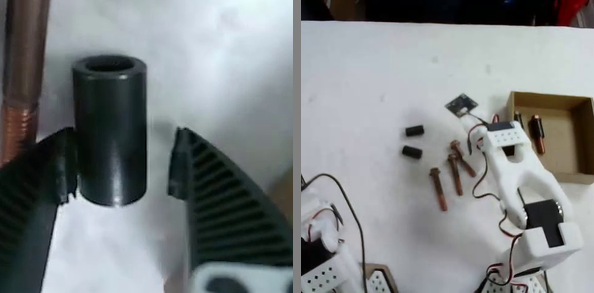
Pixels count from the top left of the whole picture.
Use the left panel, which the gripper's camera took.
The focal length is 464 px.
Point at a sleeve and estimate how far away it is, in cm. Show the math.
Location: (111, 131)
Edges: (108, 55), (111, 205)
Size in the image = √((111 - 108)² + (205 - 55)²) = 150 px
Physical size ≈ 3.9 cm
Depth = focal length · physical size / size in the image = 464 · 3.9 / 150 = 12.1 cm
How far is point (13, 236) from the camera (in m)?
0.092
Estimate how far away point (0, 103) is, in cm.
12.4
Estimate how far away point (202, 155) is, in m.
0.111
